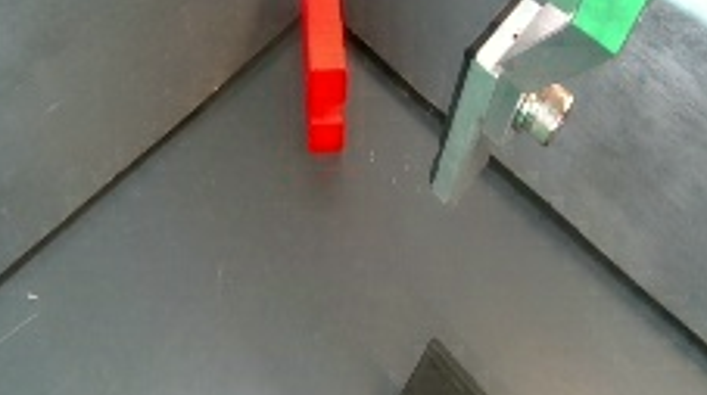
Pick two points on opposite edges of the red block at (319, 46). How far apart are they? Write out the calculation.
True size ~ 2.5 cm
Endpoints: (303, 47), (344, 45)
Apparent size = sqrt((344 - 303)**2 + (47 - 45)**2) = 41 px
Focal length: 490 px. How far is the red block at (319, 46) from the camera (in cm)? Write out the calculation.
Distance from the camera = focal length * true size / apparent size = 490 * 2.5 / 41 = 29.9 cm
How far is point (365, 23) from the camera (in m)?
0.385
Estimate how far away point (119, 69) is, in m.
0.329
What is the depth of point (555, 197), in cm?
31.5
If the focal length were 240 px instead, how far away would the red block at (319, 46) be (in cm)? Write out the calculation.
Distance from the camera = focal length * true size / apparent size = 240 * 2.5 / 41 = 14.6 cm
